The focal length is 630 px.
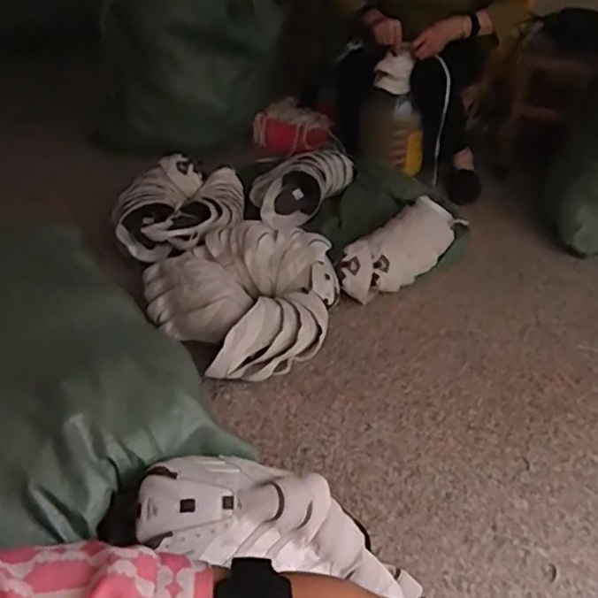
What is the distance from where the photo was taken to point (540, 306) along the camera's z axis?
4.890 feet

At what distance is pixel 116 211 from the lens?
150.6cm

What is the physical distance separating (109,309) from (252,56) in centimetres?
116.7

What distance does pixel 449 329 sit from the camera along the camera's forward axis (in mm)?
1383

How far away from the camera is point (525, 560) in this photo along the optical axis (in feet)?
3.079

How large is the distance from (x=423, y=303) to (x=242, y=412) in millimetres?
520

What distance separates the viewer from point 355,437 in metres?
1.128

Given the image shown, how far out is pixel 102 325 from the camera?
101.4 centimetres

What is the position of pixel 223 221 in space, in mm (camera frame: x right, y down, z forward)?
(-175, -180, 1461)

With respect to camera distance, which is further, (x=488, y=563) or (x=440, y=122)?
(x=440, y=122)

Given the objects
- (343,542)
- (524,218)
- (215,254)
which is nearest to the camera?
(343,542)

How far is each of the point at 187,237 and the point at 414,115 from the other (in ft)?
2.567

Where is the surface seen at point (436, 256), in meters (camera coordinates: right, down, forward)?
(0.336, -0.103, 1.541)

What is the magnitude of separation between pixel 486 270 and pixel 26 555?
56.65 inches

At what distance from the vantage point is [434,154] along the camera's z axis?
1.836 m

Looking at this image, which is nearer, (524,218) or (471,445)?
(471,445)

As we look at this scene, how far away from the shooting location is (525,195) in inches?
73.04

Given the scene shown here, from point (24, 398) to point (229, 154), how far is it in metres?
1.423

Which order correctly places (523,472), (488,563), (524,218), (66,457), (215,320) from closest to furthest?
(66,457) < (488,563) < (523,472) < (215,320) < (524,218)

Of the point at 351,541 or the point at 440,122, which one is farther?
the point at 440,122

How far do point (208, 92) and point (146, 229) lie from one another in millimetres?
608

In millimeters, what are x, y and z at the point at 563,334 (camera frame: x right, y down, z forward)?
(587, 80, 1401)

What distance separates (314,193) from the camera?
68.68 inches
